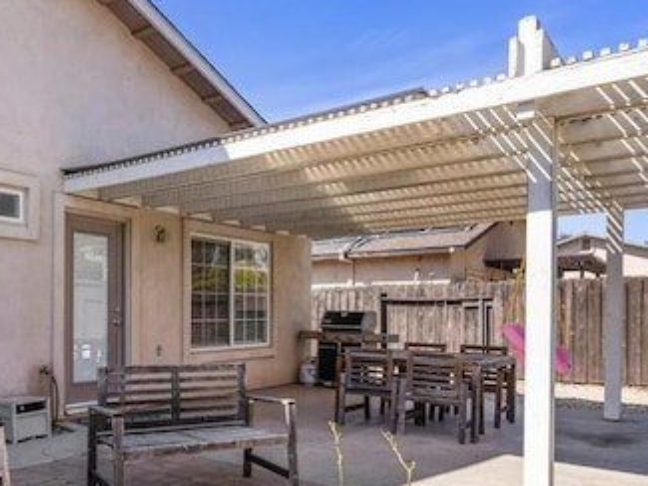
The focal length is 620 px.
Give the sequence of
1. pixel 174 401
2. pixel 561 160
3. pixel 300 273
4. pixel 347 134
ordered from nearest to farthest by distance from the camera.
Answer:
pixel 174 401 → pixel 347 134 → pixel 561 160 → pixel 300 273

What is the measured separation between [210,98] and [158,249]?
2612mm

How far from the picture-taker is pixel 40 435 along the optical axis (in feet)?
18.7

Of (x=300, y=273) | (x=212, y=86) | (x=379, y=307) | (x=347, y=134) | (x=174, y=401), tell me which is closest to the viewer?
(x=174, y=401)

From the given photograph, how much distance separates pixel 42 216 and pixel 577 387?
9765mm

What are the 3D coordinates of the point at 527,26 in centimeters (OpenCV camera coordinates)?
(127, -139, 457)

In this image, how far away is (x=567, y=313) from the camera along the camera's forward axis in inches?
504

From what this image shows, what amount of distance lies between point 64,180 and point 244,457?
12.8ft

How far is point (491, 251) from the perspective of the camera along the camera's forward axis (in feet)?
73.5

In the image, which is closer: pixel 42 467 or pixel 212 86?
pixel 42 467

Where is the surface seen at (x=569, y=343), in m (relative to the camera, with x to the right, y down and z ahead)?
(4.46, 1.96, 12.60)

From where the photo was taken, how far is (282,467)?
4655mm

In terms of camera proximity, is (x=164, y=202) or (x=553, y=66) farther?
(x=164, y=202)

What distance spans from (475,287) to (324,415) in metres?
6.91

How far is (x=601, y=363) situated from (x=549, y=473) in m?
8.60

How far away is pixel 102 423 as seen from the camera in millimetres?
3976

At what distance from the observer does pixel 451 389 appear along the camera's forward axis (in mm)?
6650

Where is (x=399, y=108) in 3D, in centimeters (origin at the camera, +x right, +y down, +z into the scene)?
(52, -100, 502)

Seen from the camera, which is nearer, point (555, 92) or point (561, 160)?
point (555, 92)

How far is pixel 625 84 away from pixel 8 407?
18.2 ft

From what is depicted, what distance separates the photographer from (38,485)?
411 cm

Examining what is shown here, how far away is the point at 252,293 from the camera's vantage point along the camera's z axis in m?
9.98

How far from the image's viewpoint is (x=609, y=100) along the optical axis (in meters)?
4.46
